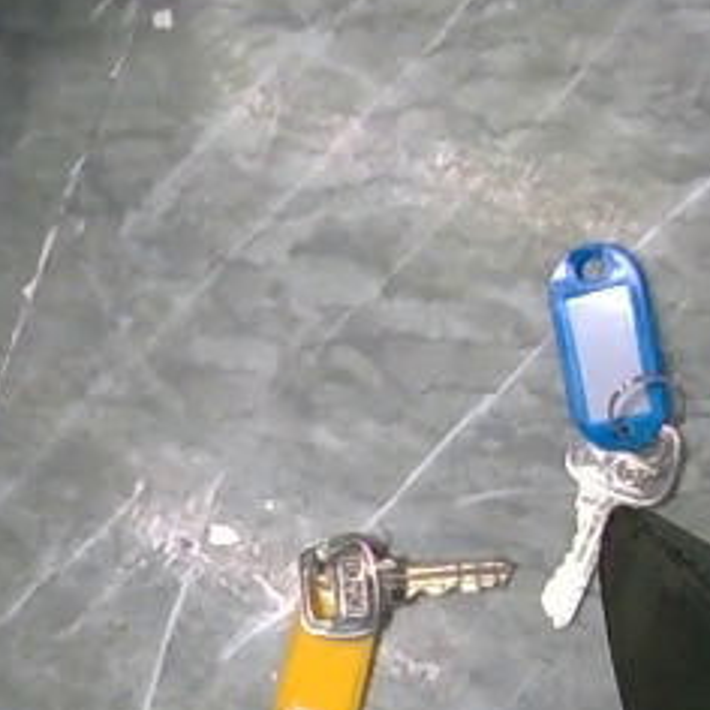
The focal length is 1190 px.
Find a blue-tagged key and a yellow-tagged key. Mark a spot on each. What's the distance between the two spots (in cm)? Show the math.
Blue-tagged key: at (621, 392), depth ≈ 26.9 cm
Yellow-tagged key: at (353, 582), depth ≈ 29.3 cm
Difference across the image ≈ 7.6 cm
Depth difference = 29.3 - 26.9 = 2.4 cm
Straight-line distance = √(difference across the image² + depth difference²) = √(7.6² + 2.4²) = 8.0 cm
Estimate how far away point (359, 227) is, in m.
0.303
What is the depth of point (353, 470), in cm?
30.0
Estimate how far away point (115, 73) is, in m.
0.332
